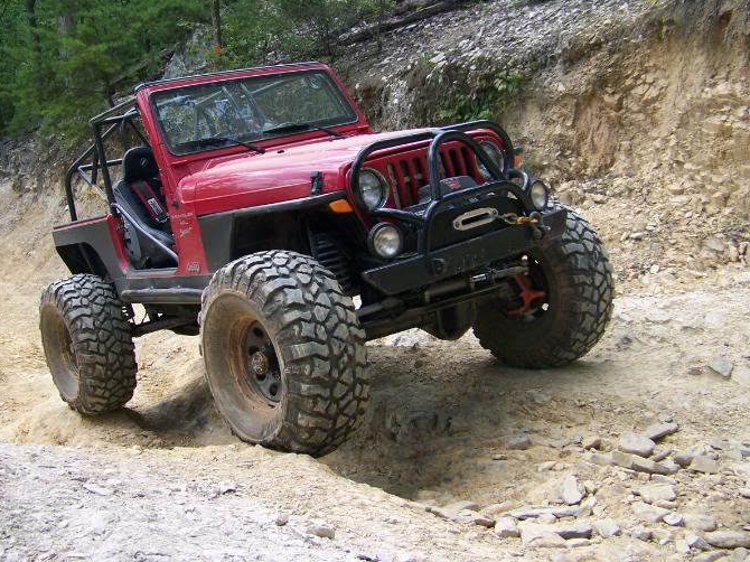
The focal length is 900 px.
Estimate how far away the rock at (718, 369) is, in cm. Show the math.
Endpoints: (707, 362), (731, 375)
Real span ≈ 14.0 cm
Span in the image = sqrt((731 - 707)^2 + (375 - 362)^2) = 27 px
Depth = focal length * real span / span in the image = 900 * 14.0 / 27 = 466.7 cm
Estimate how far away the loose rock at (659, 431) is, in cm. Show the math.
Endpoints: (647, 437), (676, 423)
Real span ≈ 13.6 cm
Span in the image = sqrt((676 - 647)^2 + (437 - 423)^2) = 32 px
Depth = focal length * real span / span in the image = 900 * 13.6 / 32 = 382.5 cm
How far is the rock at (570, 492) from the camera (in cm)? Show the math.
Endpoints: (572, 475), (572, 505)
Real span ≈ 10.4 cm
Span in the image = 505 - 475 = 30 px
Depth = focal length * real span / span in the image = 900 * 10.4 / 30 = 312.0 cm
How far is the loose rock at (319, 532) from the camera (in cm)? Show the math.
Endpoints: (307, 528), (335, 533)
Real span ≈ 9.2 cm
Span in the image = sqrt((335 - 307)^2 + (533 - 528)^2) = 28 px
Depth = focal length * real span / span in the image = 900 * 9.2 / 28 = 295.7 cm
